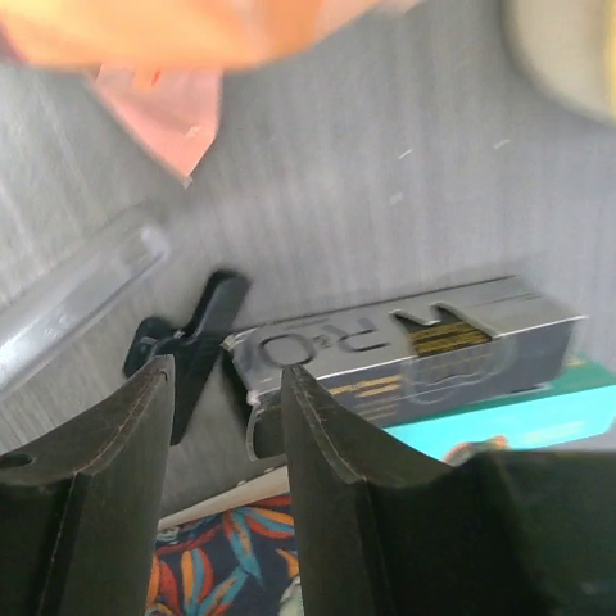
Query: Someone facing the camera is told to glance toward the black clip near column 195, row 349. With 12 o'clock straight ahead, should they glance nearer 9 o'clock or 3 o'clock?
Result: 3 o'clock
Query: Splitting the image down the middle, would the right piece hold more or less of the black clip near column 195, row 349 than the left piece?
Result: less
